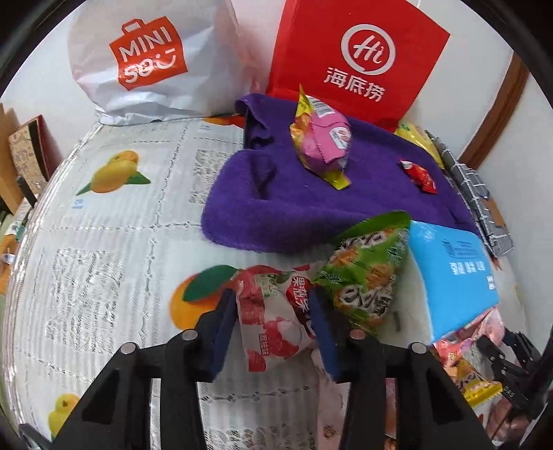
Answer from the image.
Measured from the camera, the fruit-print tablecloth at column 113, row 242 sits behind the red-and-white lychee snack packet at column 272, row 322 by 3.2 cm.
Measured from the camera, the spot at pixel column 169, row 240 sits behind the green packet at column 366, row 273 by 3.8 cm.
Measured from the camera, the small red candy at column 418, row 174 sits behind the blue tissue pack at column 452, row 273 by 14.8 cm.
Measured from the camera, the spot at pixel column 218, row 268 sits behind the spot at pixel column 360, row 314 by 3.7 cm.
